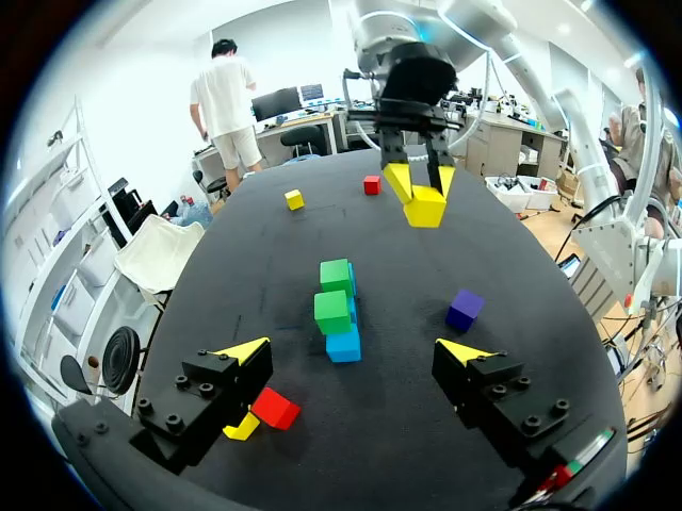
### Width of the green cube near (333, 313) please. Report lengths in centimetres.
Looks like 3.2 cm.

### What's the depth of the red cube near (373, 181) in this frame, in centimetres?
It's about 44.6 cm away.

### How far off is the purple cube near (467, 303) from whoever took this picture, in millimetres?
It's 215 mm away.

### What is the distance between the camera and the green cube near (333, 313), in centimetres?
Around 19.7 cm.

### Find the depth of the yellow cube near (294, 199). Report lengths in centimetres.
Roughly 45.3 cm.

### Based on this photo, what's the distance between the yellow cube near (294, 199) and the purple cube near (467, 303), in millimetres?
Somewhere around 384 mm.

